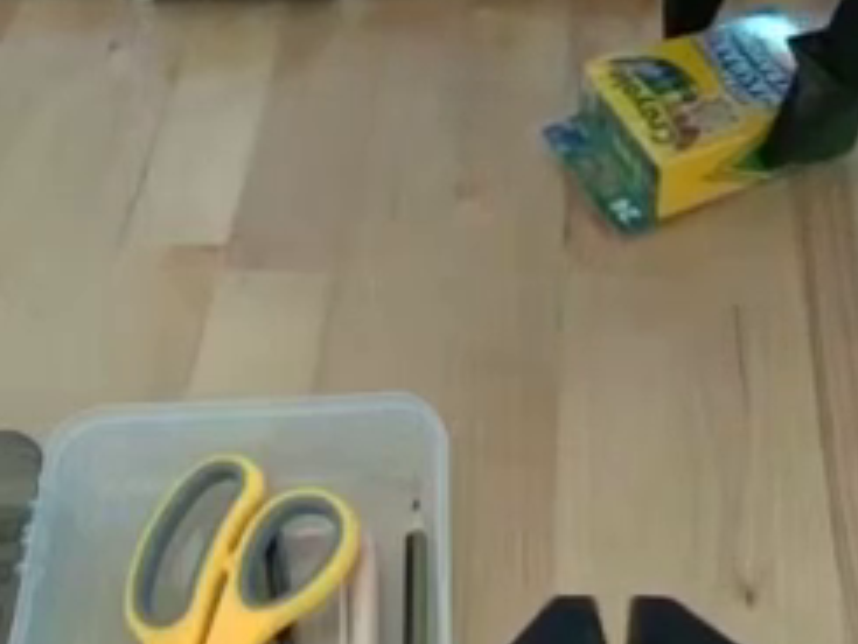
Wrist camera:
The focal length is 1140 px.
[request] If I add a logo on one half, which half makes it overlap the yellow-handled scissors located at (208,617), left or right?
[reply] Left
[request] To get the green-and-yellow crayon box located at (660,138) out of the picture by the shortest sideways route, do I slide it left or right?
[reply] Right
